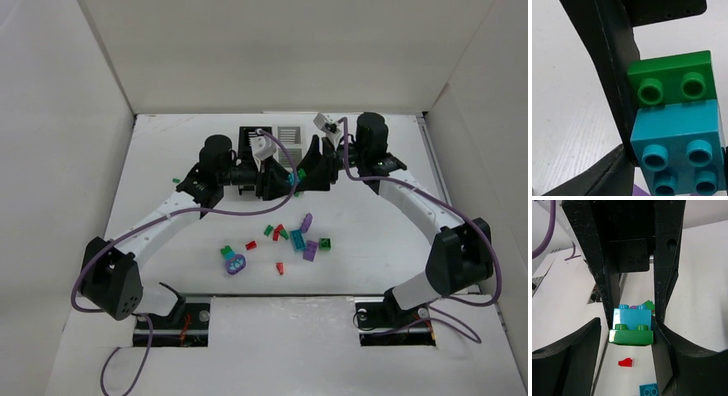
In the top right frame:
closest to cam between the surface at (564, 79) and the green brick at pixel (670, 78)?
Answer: the green brick at pixel (670, 78)
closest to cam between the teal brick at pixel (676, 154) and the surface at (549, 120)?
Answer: the teal brick at pixel (676, 154)
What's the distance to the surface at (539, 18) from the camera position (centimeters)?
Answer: 56.5cm
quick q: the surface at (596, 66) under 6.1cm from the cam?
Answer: no
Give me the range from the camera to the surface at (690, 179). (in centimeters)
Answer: 12.6cm
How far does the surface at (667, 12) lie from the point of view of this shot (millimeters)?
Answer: 168mm
